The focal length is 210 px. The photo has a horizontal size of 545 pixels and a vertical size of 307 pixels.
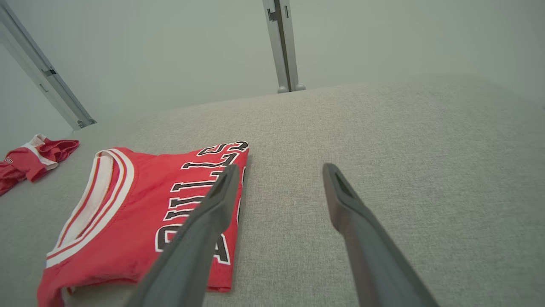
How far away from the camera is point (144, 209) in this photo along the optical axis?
0.224 metres

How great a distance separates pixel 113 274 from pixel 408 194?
28.6 centimetres

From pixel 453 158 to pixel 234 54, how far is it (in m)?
0.752

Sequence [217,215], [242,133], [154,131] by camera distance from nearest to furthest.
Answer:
[217,215] < [242,133] < [154,131]

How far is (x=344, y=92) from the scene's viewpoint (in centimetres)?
41.6

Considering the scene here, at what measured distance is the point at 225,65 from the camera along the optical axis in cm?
81.5

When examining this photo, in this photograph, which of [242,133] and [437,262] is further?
[242,133]

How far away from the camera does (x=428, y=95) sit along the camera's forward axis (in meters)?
0.350

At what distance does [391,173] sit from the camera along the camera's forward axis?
0.235 metres

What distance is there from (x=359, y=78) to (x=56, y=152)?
2.930 ft

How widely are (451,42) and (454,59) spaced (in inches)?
2.52

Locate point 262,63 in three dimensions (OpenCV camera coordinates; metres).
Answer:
(-0.037, -0.336, 0.796)

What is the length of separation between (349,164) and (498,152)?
0.169 m

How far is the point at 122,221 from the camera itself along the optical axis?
22.1cm

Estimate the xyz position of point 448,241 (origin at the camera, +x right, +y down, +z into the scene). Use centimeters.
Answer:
(15.1, 7.7, 17.4)

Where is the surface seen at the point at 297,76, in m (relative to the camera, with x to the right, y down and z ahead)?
(0.098, -0.290, 0.809)

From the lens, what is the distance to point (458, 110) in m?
0.305

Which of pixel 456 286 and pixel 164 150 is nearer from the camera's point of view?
pixel 456 286

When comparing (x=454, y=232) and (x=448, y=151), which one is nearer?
(x=454, y=232)

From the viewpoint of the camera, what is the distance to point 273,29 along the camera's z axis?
0.722 meters

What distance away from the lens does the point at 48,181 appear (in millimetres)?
371

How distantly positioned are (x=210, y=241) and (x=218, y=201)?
0.015 meters

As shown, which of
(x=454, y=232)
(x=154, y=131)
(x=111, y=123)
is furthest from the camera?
(x=111, y=123)
